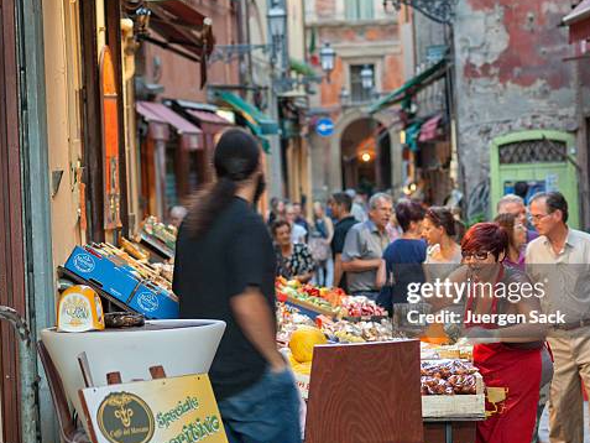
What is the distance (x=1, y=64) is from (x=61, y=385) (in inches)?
75.4

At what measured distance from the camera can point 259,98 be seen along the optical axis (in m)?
35.8

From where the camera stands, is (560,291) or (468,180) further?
(468,180)

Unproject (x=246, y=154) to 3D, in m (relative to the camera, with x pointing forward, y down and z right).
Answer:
(5.77, -0.26, -0.19)

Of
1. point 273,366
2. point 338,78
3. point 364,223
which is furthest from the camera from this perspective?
point 338,78

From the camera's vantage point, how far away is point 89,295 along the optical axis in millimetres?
5403

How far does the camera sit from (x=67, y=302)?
5.41m

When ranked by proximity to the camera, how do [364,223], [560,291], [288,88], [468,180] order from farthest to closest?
[288,88] → [468,180] → [364,223] → [560,291]

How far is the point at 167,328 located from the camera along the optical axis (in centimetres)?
568

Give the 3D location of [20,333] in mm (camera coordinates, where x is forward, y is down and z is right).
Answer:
(5197, 393, -965)

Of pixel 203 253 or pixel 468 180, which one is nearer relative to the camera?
pixel 203 253

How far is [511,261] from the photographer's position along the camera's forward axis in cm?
941

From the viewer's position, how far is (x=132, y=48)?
1494 centimetres

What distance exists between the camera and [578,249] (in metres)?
9.23

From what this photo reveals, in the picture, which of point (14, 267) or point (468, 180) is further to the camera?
point (468, 180)

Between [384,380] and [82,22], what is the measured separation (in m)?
4.28

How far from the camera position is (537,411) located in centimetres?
806

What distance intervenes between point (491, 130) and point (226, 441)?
18.2 metres

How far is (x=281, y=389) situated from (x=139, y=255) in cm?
456

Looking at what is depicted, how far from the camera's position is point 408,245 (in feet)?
38.0

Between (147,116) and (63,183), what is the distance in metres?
10.2

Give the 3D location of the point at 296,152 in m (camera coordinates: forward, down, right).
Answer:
(53.47, -2.49, 0.05)

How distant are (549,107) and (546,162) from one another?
92 cm
